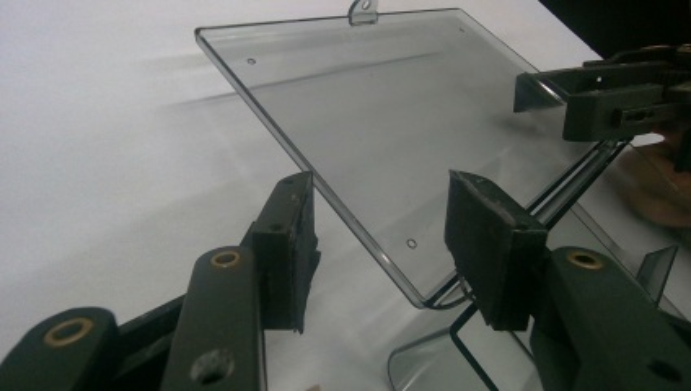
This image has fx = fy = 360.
Q1. How far away from the viewer does pixel (509, 341) sit? Report lengths in metres. Tell me briefly.
A1. About 0.141 m.

Q2. Of the two, pixel (546, 64) and pixel (101, 259), which is closest to the camera? Tell me briefly.
A2. Going with pixel (101, 259).

Q3. Which is at less depth: pixel (460, 155) or pixel (318, 295)? Tell me briefly.
A3. The closer one is pixel (318, 295).

Q4. Find the depth of pixel (118, 160). Report lengths in metres. Tell me briefly.
A4. The depth is 0.123 m.

Q5. What is the depth value of pixel (250, 17)? Report lengths in metres. Tell me briefly.
A5. Somewhere near 0.196 m.

Q6. Find the real distance, not the image one, between pixel (460, 155) and pixel (546, 64). Report lengths in metres. Tell me briefly.
A6. Just about 0.217 m.

Q7. How far does pixel (318, 295) sit from pixel (101, 259)? Report lengths in metres. Tell me briefly.
A7. The distance is about 0.068 m.

